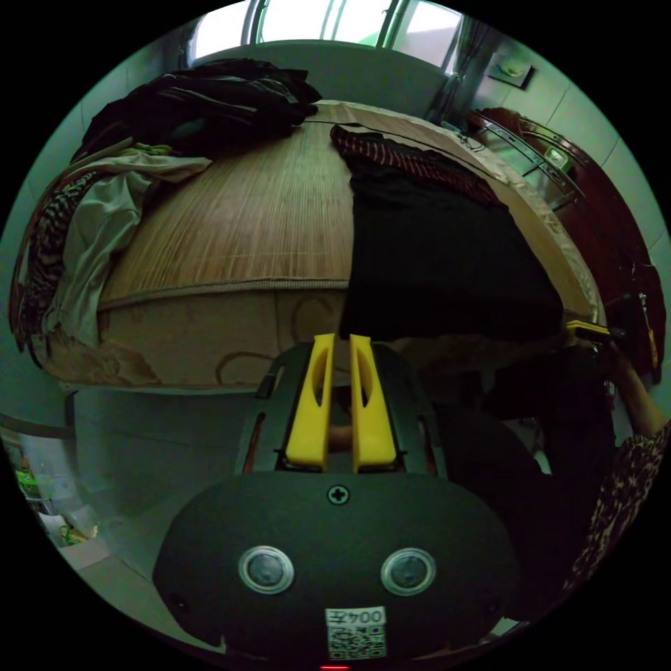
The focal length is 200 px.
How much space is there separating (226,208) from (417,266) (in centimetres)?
29.7

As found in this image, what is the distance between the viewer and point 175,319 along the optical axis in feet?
0.624

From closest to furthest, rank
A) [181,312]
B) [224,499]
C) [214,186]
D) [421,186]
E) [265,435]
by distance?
1. [224,499]
2. [265,435]
3. [181,312]
4. [214,186]
5. [421,186]

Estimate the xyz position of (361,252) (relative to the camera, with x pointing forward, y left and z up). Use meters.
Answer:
(0.227, -0.029, 0.110)

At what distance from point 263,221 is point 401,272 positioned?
0.197 m

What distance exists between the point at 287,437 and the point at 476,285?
314 mm

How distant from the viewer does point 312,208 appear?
25.2 cm

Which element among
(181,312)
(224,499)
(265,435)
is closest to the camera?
(224,499)

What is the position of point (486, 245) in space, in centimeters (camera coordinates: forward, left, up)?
(29.6, -29.4, 19.1)

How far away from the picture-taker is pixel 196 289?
0.596ft

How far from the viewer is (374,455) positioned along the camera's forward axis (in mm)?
62

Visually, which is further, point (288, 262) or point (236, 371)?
point (236, 371)

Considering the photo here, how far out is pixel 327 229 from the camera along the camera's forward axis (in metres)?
0.239

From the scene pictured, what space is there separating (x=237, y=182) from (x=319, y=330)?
326 mm

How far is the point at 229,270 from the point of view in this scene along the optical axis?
0.643 ft

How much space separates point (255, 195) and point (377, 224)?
0.204 m

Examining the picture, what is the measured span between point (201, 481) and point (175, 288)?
83.9 centimetres

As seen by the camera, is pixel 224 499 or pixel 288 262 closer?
pixel 224 499

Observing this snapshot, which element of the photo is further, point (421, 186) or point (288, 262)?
point (421, 186)

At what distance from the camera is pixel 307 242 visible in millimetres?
225

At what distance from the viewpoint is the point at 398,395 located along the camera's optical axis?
0.271ft

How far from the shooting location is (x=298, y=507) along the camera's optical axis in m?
0.042

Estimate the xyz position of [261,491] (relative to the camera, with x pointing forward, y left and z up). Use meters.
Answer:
(0.045, 0.022, -0.044)
